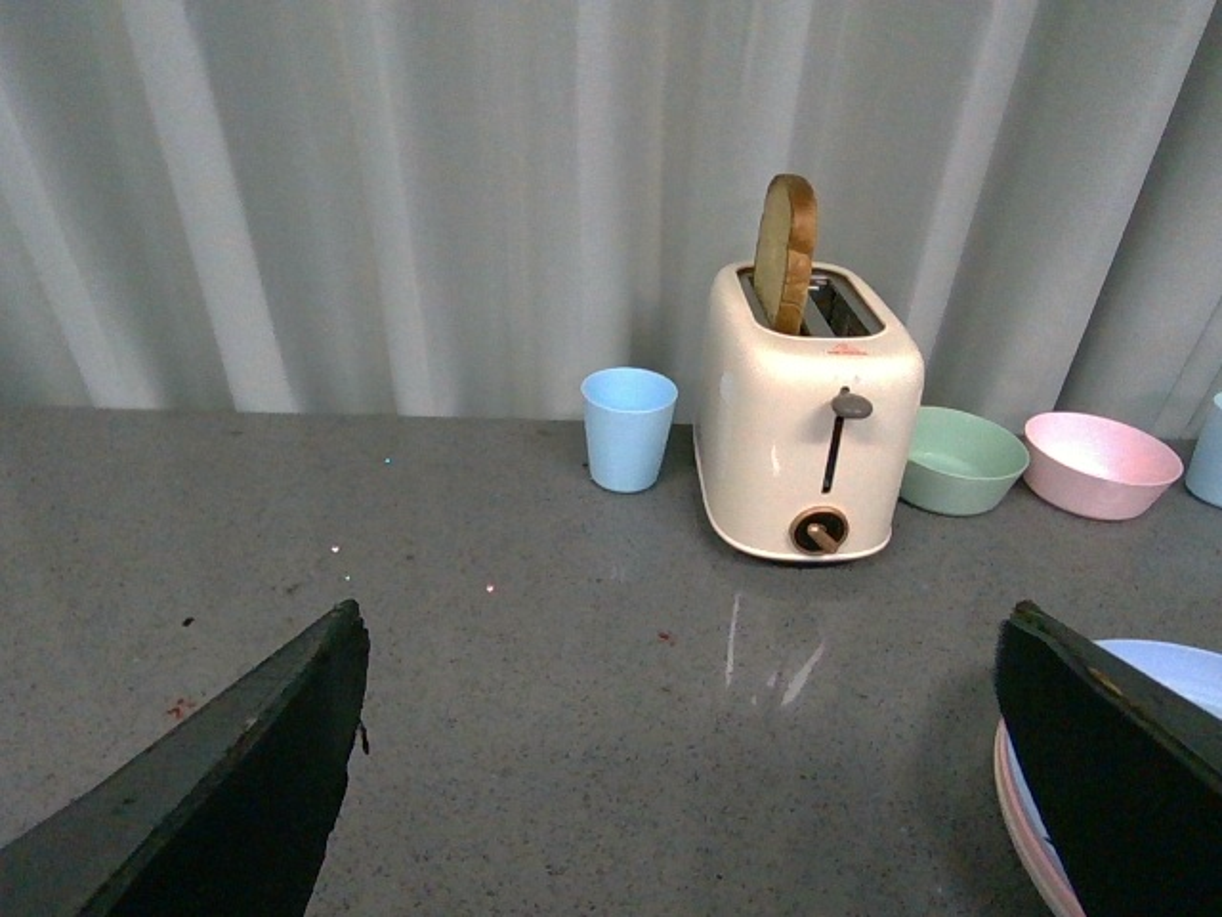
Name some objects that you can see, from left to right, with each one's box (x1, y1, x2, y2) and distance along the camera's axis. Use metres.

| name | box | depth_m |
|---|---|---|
| gray curtain | [0, 0, 1222, 437] | 0.642 |
| blue cup | [580, 367, 678, 493] | 0.584 |
| cream toaster | [693, 262, 924, 564] | 0.491 |
| bread slice | [752, 174, 817, 334] | 0.530 |
| green bowl | [899, 407, 1029, 516] | 0.685 |
| blue plate | [1004, 640, 1222, 885] | 0.431 |
| pink bowl | [1025, 413, 1184, 522] | 0.686 |
| blue cup | [1186, 394, 1222, 506] | 0.649 |

